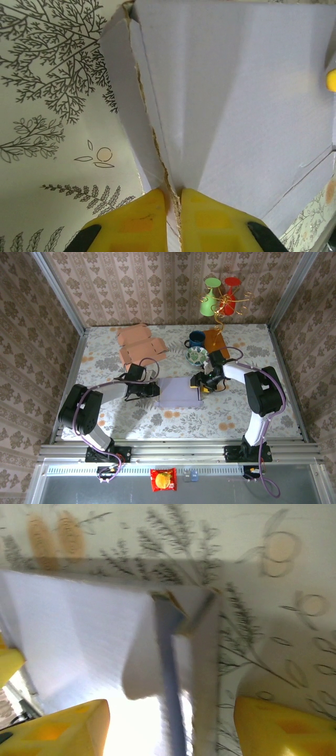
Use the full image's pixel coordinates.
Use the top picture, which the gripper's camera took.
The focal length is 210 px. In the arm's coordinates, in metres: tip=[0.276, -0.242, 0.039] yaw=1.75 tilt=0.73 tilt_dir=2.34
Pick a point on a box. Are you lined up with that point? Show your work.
Box: at (236, 105)
Where the gripper would land if lowered vertically: (173, 201)
Error right in the image ≈ 0.045 m
Error up in the image ≈ 0.044 m
Image right, in the arm's axes = (cos(yaw), sin(yaw)) = (cos(1.75), sin(1.75)) = (-0.178, 0.984)
Image up, in the arm's axes = (-sin(yaw), cos(yaw)) = (-0.984, -0.178)
Move = error right × image right + error up × image up = 0.045 × (-0.178, 0.984) + 0.044 × (-0.984, -0.178) = (-0.051, 0.036) m
New position = tip + move = (0.276, -0.242) + (-0.051, 0.036) = (0.225, -0.206) m
Length of the move = √((-0.051)² + 0.036²) = 0.062 m
Lined up (within 0.02 m)? 0.062 ≥ 0.02, so no
